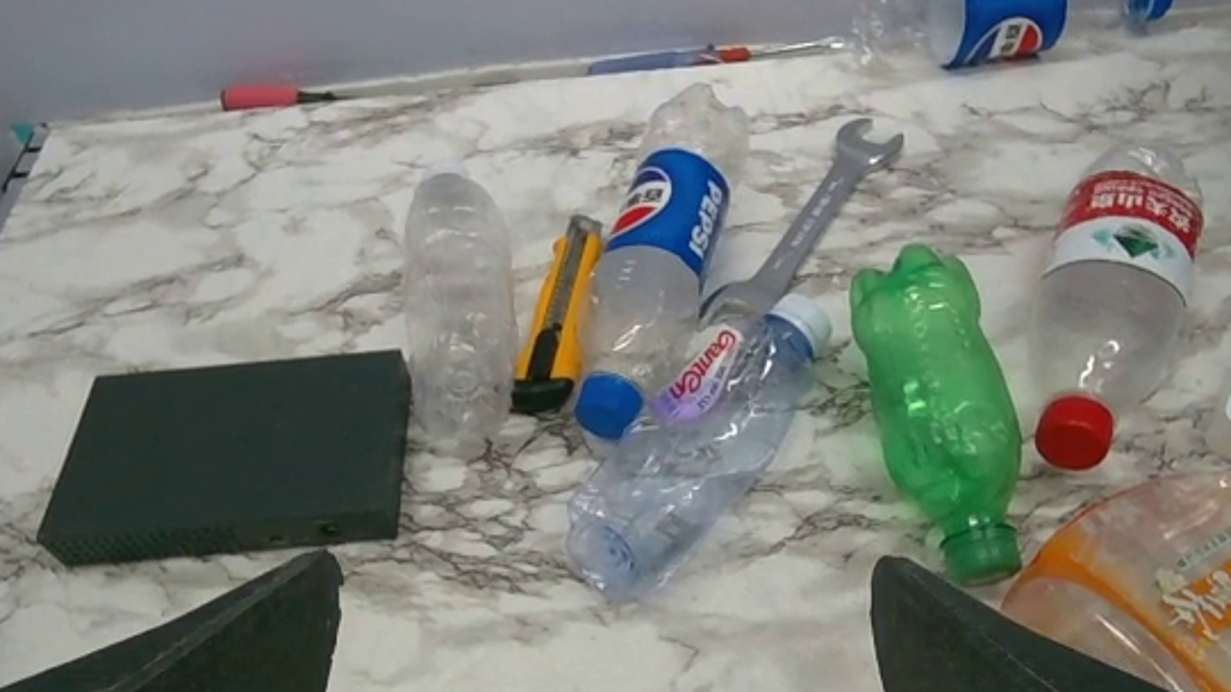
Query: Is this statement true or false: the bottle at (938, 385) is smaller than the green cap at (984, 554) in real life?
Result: False.
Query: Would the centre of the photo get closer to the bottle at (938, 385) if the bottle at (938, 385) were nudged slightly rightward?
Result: No.
